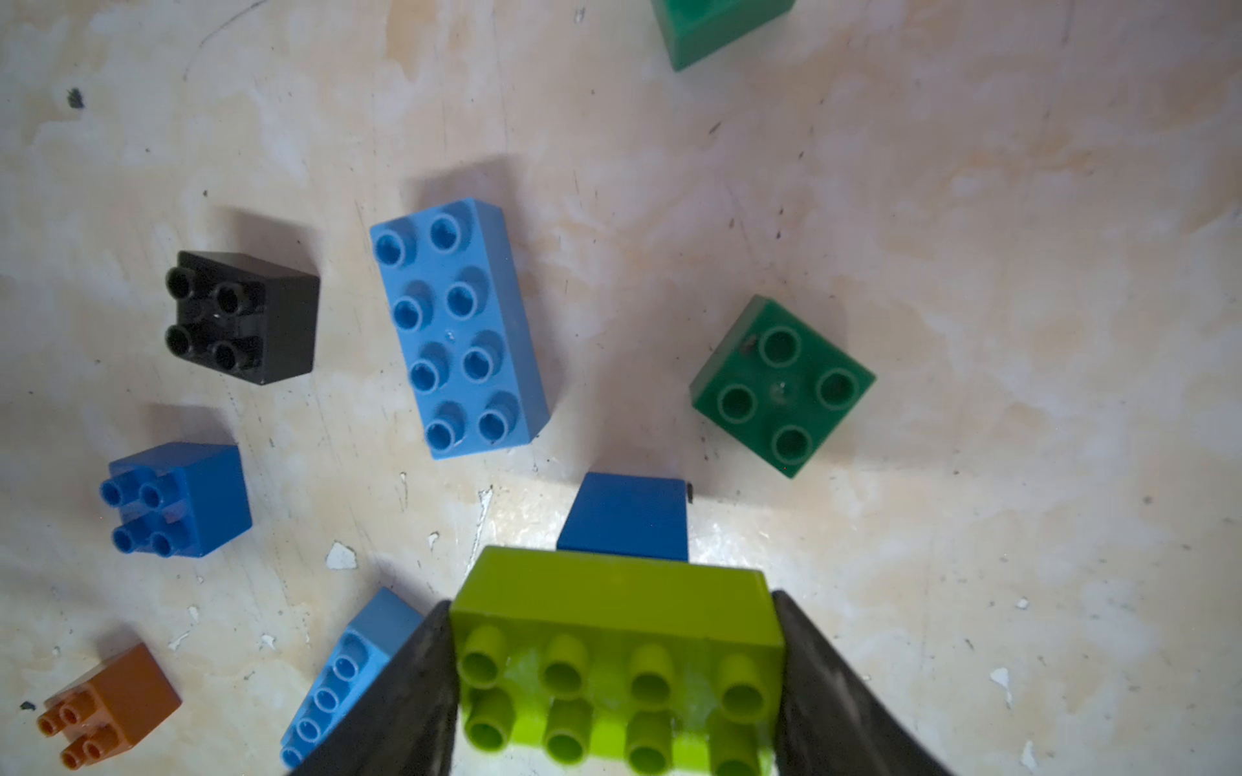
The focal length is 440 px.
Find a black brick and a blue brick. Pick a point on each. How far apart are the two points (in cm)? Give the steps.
Black brick: pixel (242, 315), depth: about 12.7 cm
Blue brick: pixel (626, 515), depth: about 12.0 cm
Difference in the image plane: about 12.3 cm
Depth difference = 12.7 - 12.0 = 0.7 cm
Distance = sqrt(difference in the image plane^2 + depth difference^2) = sqrt(12.3^2 + 0.7^2) = 12.3 cm
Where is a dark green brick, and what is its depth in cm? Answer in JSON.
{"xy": [783, 388], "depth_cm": 10.8}
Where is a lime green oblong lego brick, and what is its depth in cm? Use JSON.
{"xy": [615, 604], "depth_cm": 8.5}
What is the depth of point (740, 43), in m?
0.113
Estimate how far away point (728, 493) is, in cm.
13.6
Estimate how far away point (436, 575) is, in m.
0.159
